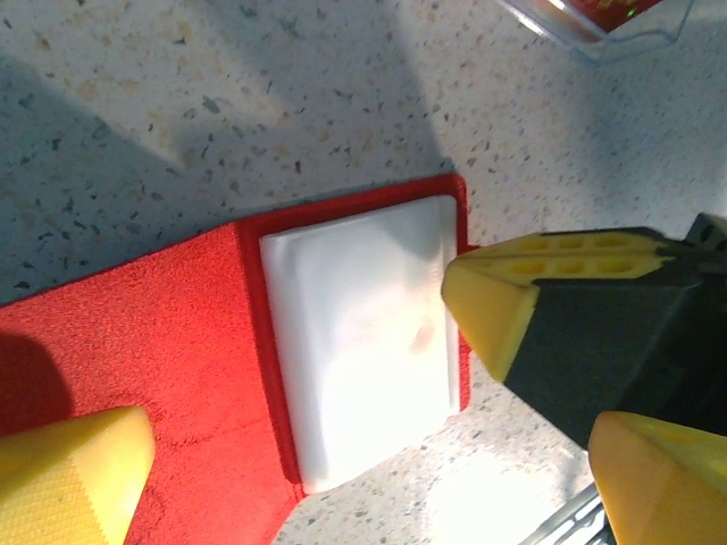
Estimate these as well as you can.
[request] What's the distance to the point at x=218, y=194 from the camera position?
A. 0.184 m
B. 0.123 m
[reply] B
[request] How much farther away does the point at x=492, y=301 sit than the point at x=156, y=184?
A. 0.020 m
B. 0.041 m
[reply] A
[request] What depth does the camera see the point at x=503, y=300 at?
A. 0.279 m
B. 0.130 m
[reply] B
[request] Work out whether the point at x=595, y=144 or the point at x=239, y=248 is the more distant one.
A. the point at x=595, y=144
B. the point at x=239, y=248
[reply] A
